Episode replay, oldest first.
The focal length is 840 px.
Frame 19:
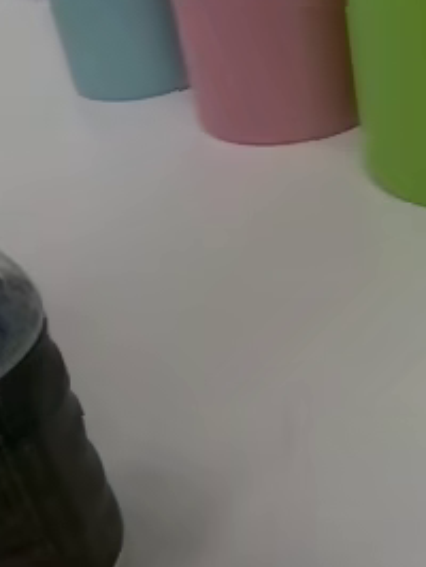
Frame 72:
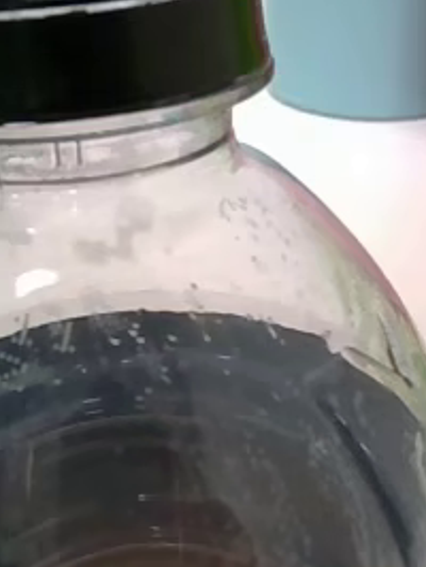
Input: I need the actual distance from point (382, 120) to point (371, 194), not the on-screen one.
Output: about 103 mm
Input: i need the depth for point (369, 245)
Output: about 397 mm
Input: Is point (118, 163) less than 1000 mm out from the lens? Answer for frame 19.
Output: yep
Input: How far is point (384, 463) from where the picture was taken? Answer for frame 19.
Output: about 357 mm
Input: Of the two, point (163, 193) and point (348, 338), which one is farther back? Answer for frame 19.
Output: point (163, 193)
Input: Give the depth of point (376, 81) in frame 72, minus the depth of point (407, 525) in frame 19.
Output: 183 mm
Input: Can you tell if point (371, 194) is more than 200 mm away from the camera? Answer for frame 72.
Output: yep
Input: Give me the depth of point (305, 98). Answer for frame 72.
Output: about 542 mm
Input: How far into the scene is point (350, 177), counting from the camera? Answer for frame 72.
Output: about 462 mm
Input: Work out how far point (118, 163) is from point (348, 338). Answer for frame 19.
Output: about 273 mm
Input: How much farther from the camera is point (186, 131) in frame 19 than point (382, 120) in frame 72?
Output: 124 mm
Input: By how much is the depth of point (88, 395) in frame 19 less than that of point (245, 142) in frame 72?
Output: 86 mm
